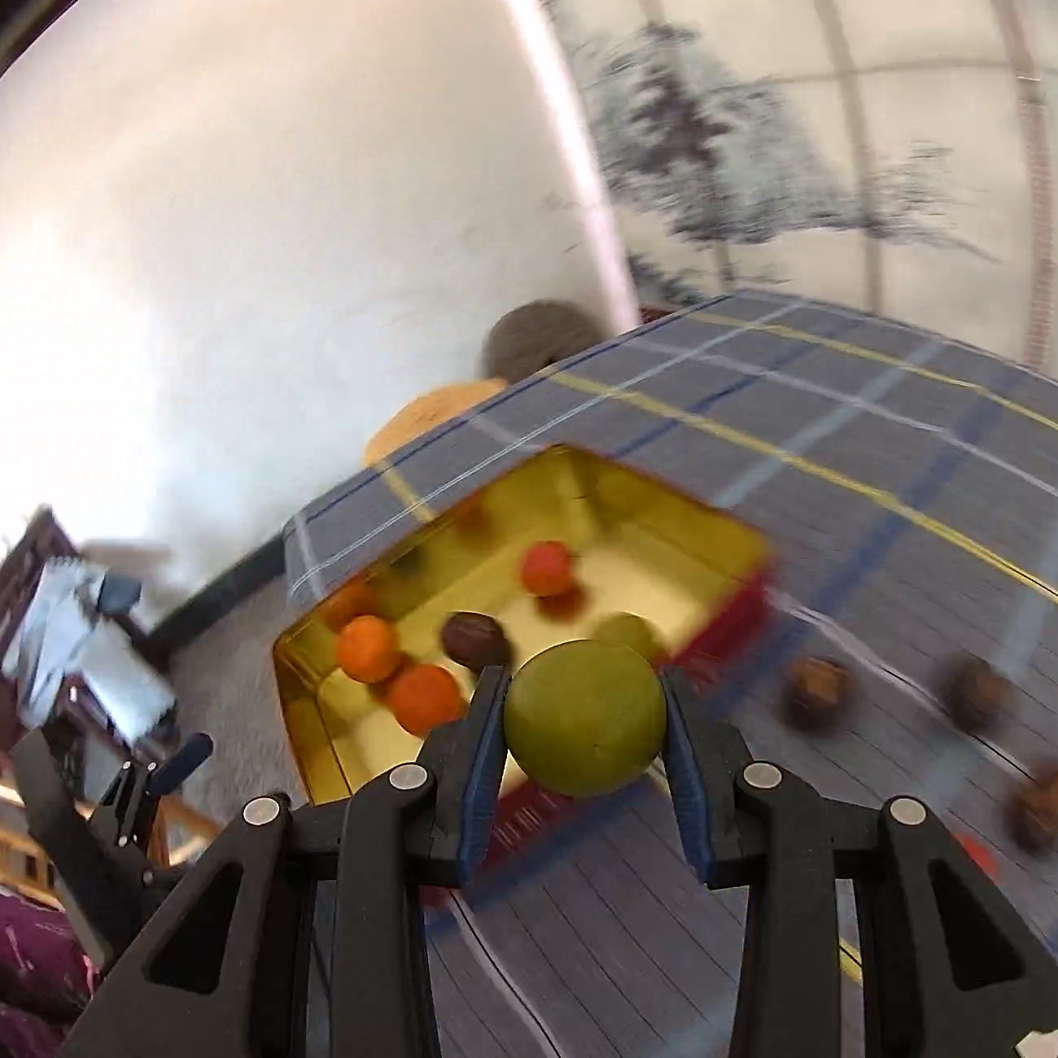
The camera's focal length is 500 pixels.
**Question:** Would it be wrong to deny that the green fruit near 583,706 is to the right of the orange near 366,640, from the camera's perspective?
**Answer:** yes

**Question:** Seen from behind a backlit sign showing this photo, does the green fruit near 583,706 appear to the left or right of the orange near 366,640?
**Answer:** left

